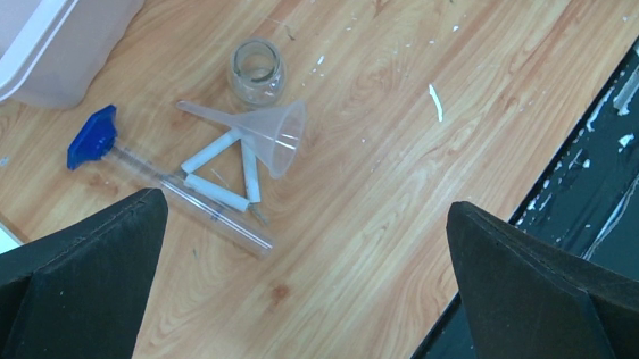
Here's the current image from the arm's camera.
gripper to the funnel seen at (273, 131): go left or go right?
left
Advance the TCP 300 millimetres along its approach direction: would it remain short of the funnel seen at (273, 131)? Yes or no?
no
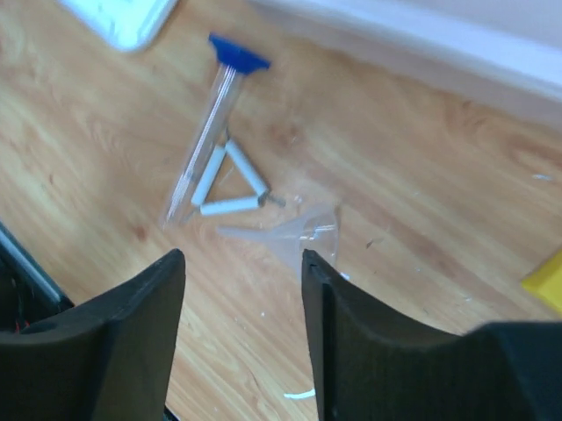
gripper to the funnel seen at (302, 231): go left or go right?
right
Advance the TCP 400 millimetres along its approach direction: would it remain short of the tube seen at (204, 145)? Yes or no?
no
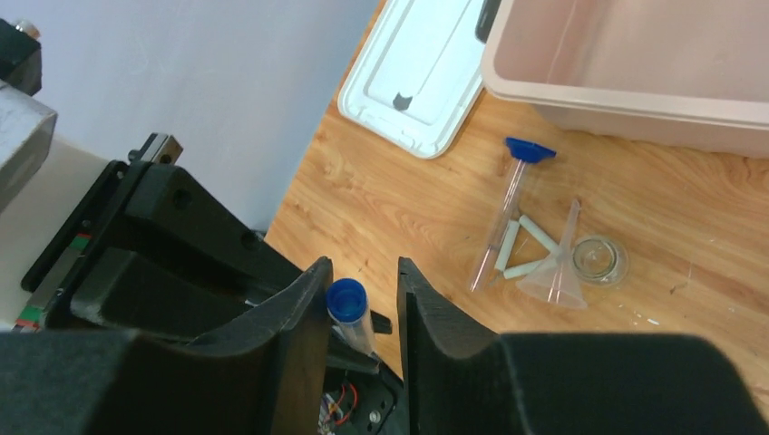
gripper to the white lid seen at (417, 82): go left or go right?
right
Advance the TCP 200 millimetres along its approach direction: would it remain short of the white lid seen at (417, 82)? Yes or no?
yes
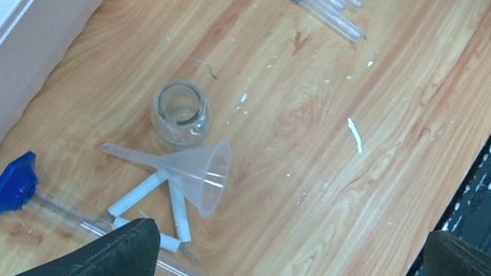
gripper to the funnel seen at (198, 175): go left or go right?
left
Advance the TCP 100 millimetres along its approach direction: would it remain short of the funnel seen at (198, 175)? Yes or no?
yes
